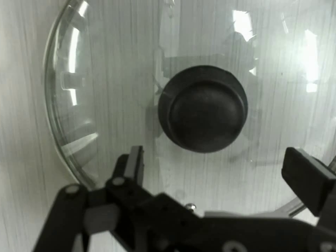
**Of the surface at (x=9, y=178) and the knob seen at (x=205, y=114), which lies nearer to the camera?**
knob seen at (x=205, y=114)

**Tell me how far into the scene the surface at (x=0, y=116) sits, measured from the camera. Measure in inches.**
8.6

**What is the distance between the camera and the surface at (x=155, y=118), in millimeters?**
208

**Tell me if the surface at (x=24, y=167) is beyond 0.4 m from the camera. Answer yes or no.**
No

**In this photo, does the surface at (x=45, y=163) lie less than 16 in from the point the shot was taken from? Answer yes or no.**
Yes

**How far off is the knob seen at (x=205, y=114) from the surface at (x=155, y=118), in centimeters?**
6.5

